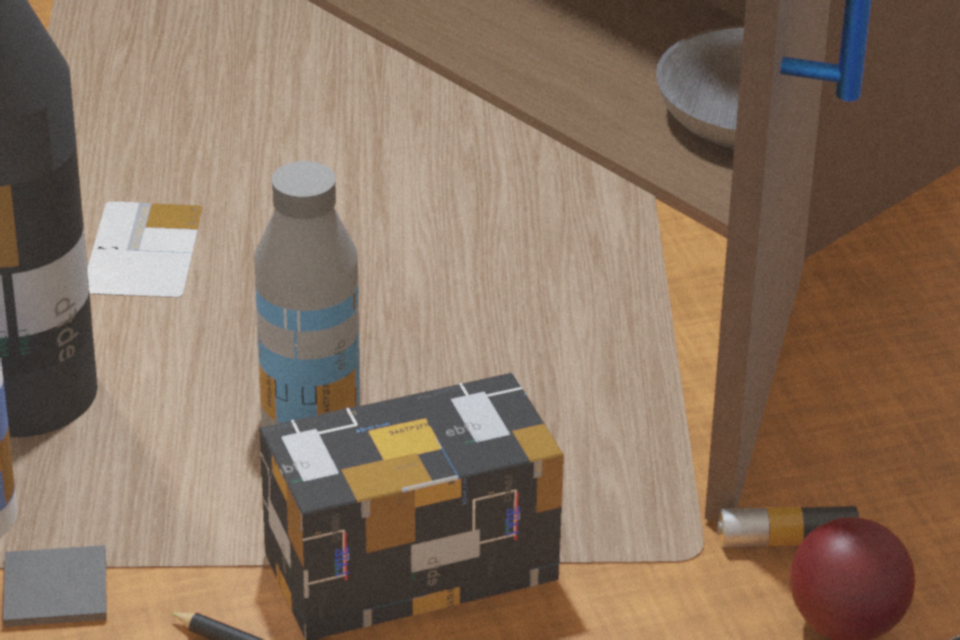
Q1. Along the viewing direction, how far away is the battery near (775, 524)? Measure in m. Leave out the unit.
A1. 1.31

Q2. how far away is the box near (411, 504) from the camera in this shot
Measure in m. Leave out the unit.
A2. 1.24

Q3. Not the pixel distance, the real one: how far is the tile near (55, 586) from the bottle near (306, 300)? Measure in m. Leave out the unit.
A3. 0.18

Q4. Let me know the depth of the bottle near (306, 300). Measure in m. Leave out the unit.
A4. 1.32

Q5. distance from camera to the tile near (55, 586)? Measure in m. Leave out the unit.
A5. 1.28

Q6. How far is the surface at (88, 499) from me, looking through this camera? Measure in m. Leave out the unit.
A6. 1.34

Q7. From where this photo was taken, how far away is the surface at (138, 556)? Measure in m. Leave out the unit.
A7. 1.31

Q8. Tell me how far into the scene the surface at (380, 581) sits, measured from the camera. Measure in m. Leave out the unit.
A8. 1.26

